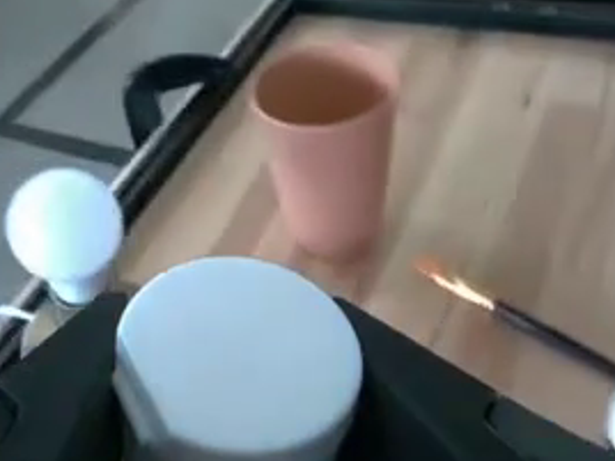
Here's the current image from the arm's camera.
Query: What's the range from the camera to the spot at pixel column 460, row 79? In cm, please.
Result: 64.1 cm.
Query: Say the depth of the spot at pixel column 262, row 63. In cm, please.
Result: 68.4 cm.
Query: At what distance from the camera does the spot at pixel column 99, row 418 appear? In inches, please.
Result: 2.9 in.
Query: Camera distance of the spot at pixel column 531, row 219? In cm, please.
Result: 52.3 cm.
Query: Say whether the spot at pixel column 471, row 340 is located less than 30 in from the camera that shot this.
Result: Yes.
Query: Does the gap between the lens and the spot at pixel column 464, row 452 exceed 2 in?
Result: Yes.
